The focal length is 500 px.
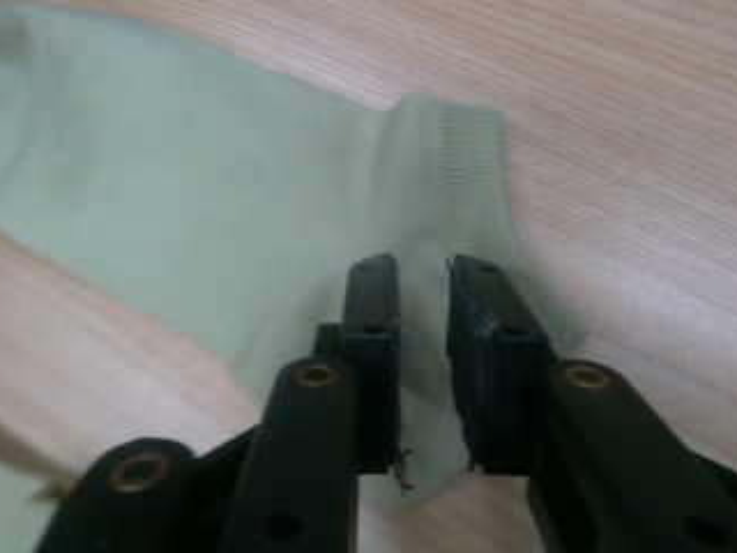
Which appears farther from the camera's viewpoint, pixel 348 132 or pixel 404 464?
pixel 348 132

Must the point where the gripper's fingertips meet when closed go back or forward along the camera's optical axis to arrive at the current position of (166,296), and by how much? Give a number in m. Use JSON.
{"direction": "forward", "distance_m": 0.021}

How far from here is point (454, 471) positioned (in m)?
0.117

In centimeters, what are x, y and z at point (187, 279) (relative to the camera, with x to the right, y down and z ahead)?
(-4.8, 0.1, 13.3)

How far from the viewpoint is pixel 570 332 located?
4.78 inches

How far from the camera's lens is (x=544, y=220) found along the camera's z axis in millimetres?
129

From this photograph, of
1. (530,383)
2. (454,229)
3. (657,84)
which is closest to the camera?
(530,383)

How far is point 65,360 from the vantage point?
13.3 cm

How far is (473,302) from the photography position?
0.284ft

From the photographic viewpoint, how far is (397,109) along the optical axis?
138 mm

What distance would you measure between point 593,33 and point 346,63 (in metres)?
0.070

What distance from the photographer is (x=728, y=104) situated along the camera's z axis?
131 mm

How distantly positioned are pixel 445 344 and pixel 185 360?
0.225 ft

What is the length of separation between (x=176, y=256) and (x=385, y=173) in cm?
6.0

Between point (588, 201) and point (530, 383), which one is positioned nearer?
point (530, 383)

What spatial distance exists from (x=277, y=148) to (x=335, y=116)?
0.019 metres

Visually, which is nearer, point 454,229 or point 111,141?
point 454,229

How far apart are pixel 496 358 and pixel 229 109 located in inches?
4.21

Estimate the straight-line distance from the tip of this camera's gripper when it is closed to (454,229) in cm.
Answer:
2.0

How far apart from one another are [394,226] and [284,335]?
35mm

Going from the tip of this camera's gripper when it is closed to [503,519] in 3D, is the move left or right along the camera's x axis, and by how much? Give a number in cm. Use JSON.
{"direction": "right", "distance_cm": 2.1}

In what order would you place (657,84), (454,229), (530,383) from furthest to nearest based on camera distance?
(657,84) → (454,229) → (530,383)

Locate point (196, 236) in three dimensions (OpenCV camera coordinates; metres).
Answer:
(-0.046, -0.011, 0.134)

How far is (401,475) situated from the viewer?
0.115 meters

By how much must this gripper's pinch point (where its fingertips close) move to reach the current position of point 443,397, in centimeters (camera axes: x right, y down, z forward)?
(0.6, 1.8, -1.0)

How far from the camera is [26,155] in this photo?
5.84 inches

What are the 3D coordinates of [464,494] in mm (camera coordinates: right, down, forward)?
(22, 51, 117)
